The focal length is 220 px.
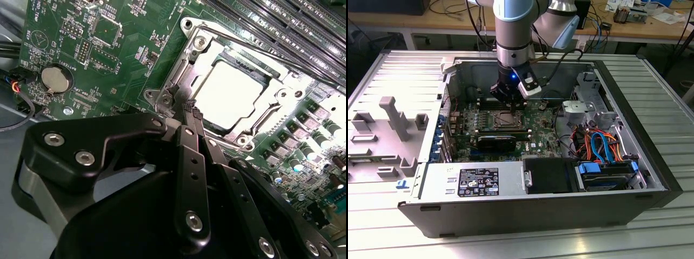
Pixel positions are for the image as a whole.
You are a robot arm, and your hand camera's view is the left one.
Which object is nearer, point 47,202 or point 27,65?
point 47,202

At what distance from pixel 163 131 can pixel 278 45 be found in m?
0.096

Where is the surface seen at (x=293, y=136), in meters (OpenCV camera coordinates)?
(0.098, 0.007, 0.171)

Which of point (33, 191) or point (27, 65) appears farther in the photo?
point (27, 65)

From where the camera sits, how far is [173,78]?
0.490 feet

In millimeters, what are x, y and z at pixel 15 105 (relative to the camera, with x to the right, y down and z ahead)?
(-128, -18, 172)

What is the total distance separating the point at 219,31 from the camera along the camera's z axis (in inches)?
5.34

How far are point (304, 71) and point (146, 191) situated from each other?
136 mm

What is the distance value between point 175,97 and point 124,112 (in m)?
0.044

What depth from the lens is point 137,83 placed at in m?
0.159

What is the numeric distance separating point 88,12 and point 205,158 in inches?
4.64

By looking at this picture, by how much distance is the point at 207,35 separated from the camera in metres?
0.134

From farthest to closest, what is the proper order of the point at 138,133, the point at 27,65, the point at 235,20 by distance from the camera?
the point at 27,65 > the point at 235,20 > the point at 138,133

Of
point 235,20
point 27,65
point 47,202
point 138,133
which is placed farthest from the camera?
point 27,65

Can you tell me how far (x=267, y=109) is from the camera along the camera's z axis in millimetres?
158

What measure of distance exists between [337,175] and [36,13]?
27.3 cm

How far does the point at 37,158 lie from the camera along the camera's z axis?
0.220 feet

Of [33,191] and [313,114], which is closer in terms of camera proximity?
[33,191]

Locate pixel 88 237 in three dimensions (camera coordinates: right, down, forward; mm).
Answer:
(-22, 28, 55)

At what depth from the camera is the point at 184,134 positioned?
0.116 meters

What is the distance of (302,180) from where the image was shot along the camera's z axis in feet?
0.650

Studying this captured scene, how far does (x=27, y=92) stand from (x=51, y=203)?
0.454ft

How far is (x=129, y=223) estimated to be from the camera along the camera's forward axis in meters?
0.064
